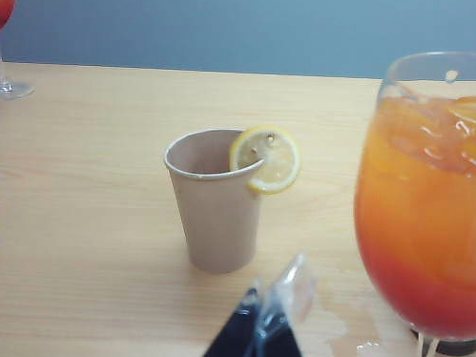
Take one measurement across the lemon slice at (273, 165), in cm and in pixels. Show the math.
Real span ≈ 5.2 cm
Edge pixels: (241, 133), (291, 183)
Apparent span = √((291 − 241)² + (183 − 133)²) = 71 px
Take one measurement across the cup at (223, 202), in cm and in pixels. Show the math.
Real span ≈ 11.1 cm
Edge pixels: (204, 130), (240, 267)
Apparent span = √((240 − 204)² + (267 − 130)²) = 142 px
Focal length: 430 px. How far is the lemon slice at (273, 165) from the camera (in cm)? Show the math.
Depth = focal length × real span / apparent span = 430 × 5.2 / 71 = 31.5 cm
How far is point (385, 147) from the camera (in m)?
0.15
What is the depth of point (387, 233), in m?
0.14
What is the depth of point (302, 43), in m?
0.76
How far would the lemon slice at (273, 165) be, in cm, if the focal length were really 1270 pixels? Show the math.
Depth = focal length × real span / apparent span = 1270 × 5.2 / 71 = 93.0 cm
